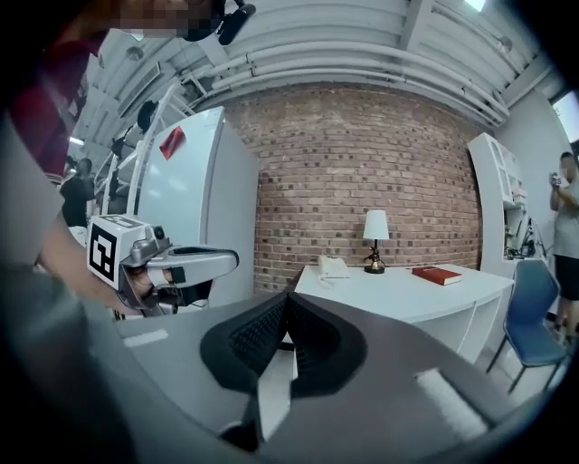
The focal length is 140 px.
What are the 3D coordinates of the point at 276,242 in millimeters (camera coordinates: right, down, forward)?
(-104, 89, 1042)

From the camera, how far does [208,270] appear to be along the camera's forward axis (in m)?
0.14

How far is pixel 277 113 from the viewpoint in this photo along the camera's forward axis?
108.9cm

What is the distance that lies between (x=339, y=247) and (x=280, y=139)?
3.382ft

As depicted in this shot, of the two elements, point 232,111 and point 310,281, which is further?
point 232,111

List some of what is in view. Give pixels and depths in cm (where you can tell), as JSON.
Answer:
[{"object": "lamp", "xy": [374, 237], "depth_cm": 73.5}, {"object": "red book", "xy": [437, 275]}]

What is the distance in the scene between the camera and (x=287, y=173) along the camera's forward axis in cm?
104.5

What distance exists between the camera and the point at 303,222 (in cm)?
100.7

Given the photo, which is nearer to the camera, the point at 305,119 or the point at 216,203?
the point at 216,203

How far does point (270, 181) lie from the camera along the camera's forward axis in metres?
1.07

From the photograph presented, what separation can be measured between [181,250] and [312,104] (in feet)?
5.07

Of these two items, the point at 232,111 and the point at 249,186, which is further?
the point at 232,111

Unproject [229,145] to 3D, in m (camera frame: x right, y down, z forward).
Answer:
(-0.297, -0.418, 0.576)

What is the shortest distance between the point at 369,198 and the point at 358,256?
1.446 feet

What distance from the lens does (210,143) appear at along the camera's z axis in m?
0.45

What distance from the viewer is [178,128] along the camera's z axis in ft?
1.56

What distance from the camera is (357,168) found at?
0.94 m

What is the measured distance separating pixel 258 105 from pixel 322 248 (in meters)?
1.58
